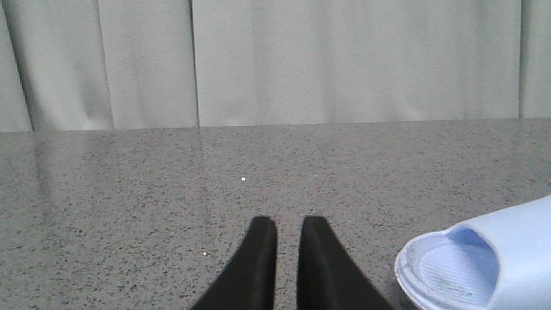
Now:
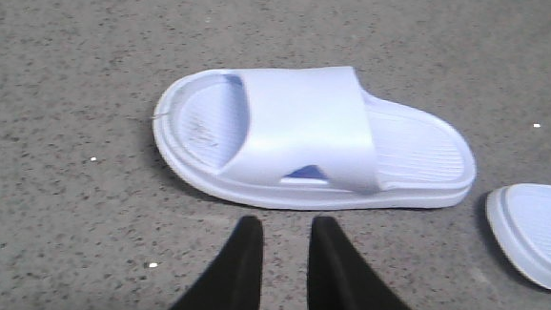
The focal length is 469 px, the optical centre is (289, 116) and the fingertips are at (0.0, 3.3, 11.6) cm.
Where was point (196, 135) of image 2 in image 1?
[445, 287]
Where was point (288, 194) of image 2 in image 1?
out of view
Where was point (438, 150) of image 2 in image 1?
out of view
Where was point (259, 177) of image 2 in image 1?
[538, 306]
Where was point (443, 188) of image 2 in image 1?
out of view
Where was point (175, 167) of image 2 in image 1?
out of view
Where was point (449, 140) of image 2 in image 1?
out of view
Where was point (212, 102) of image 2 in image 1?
[446, 261]
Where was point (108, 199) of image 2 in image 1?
out of view
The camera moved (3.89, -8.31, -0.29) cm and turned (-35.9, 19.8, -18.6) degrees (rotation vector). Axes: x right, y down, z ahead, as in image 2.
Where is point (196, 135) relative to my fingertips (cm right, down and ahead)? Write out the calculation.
Same point in image 1: (445, 287)
Lens distortion: small
With the camera's turn undone = (445, 287) rotated by (35.9, -19.8, 18.6) degrees = (262, -4)
Disparity in y = -4 − 135 = -139 px
Pixels from centre = -4 − 116 = -120 px
Depth = (focal length × move down − pixels from centre × move ahead) / disparity = (469 × (-8.31) − (-120) × (-0.29)) / (-139) = (-3897.39 − 34.8) / (-139) = -3932.19 / (-139) = 28.3 cm
Right of the camera = (x − centre x) × depth / focal length = (196 − 289) × 28.3 / 469 = -5.6 cm
Down from the camera = (y − centre y) × depth / focal length = (135 − 116) × 28.3 / 469 = 1.1 cm
From the fingertips = (right, down, depth) − fingertips = (-5.6, 1.1, 28.3) − (0.0, 3.3, 11.6) = (-5.6, -2.2, 16.7) cm
Would the fingertips close on that exact spot? no
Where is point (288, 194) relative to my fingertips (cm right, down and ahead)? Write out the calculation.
Same point in image 1: out of view, so can't triangulate
Estimated depth ≈ 28.5 cm
Right of the camera = (x − centre x) × depth / focal length = (288 − 289) × 28.5 / 469 = -0.1 cm
Down from the camera = (y − centre y) × depth / focal length = (194 − 116) × 28.5 / 469 = 4.7 cm
From the fingertips = (right, down, depth) − fingertips = (-0.1, 4.7, 28.5) − (0.0, 3.3, 11.6) = (-0.1, 1.4, 16.9) cm
Would the fingertips close on that exact spot? no
